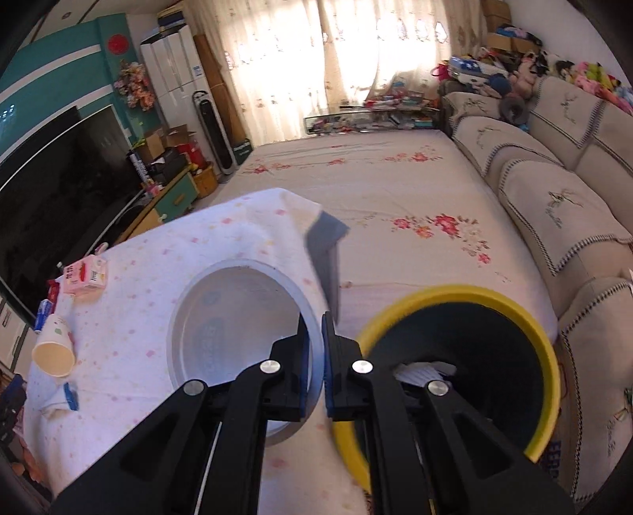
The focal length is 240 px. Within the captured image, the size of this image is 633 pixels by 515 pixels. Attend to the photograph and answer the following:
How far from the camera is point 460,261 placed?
31.92 inches

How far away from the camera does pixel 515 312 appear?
0.188m

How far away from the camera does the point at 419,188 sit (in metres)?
1.191

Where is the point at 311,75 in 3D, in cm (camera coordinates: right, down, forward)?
(-2.0, -187.9, 197.7)

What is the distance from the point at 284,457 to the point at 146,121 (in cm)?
269.2

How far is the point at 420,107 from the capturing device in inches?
68.79

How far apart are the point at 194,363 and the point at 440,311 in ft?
0.783

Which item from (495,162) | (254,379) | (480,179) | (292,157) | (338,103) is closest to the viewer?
(254,379)

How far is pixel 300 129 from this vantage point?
2373 millimetres

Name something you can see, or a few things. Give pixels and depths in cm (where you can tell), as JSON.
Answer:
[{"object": "yellow-rimmed black bin", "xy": [475, 365], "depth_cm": 25.4}, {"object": "sofa", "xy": [554, 198]}, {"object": "small white plastic cup", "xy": [54, 352]}]

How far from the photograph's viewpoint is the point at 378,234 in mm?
1007

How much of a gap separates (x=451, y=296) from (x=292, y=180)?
4.670ft

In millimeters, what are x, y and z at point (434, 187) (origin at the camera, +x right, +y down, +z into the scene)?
(658, -391, 1174)

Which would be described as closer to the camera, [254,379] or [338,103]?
[254,379]

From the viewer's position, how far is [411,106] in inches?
70.03

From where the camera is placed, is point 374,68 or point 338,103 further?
point 338,103

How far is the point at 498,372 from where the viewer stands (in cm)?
21.2

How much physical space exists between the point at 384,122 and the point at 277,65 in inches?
49.65
